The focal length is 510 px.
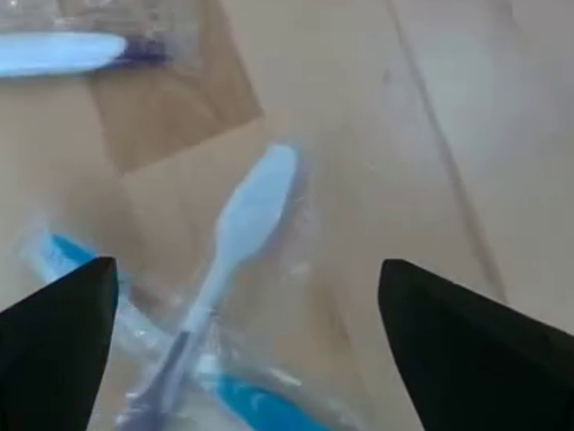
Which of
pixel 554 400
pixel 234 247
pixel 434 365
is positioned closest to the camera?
pixel 554 400

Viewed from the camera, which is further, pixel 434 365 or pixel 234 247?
pixel 234 247

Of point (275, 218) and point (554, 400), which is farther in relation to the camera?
point (275, 218)

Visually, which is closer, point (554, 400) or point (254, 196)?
point (554, 400)

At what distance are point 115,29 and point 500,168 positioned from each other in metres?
0.115

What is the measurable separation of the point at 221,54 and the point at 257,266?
62mm

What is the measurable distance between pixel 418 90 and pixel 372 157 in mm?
22

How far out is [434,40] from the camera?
14.6 cm

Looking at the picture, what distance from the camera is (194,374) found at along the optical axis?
0.146 meters

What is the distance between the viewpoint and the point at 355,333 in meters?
0.150

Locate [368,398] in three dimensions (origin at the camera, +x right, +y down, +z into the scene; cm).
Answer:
(2.2, 5.1, 15.1)

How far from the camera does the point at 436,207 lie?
0.148 metres

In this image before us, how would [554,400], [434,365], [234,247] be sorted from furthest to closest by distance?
1. [234,247]
2. [434,365]
3. [554,400]

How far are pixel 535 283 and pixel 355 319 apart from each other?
48mm

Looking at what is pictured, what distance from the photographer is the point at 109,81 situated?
146mm

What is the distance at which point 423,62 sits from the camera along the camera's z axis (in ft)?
0.480

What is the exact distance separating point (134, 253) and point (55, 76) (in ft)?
0.194

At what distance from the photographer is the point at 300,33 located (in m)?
0.146

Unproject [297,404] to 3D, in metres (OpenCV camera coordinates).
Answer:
(0.002, 0.054, 0.151)

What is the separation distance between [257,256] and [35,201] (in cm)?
7.0

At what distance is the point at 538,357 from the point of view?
0.236 feet

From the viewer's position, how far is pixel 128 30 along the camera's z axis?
14.5cm

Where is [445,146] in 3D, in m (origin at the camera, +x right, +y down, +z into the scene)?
(0.042, -0.019, 0.147)
